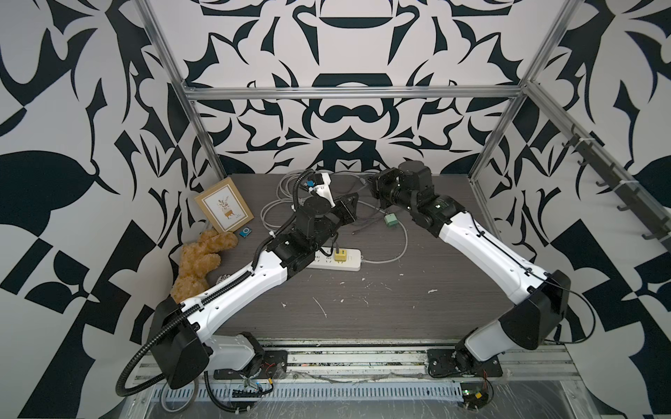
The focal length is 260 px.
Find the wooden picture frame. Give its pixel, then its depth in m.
(222, 204), 0.985 m
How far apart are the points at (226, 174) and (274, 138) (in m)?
0.324
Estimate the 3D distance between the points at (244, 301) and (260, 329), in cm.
41.9
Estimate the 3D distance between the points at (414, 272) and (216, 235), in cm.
72.6
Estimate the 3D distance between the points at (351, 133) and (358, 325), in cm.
72.5
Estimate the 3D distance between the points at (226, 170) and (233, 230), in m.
0.366
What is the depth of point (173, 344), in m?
0.394
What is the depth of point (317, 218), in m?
0.519
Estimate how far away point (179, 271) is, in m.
0.867
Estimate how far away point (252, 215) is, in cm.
106.2
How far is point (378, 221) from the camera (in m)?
1.067
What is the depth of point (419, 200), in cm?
57.0
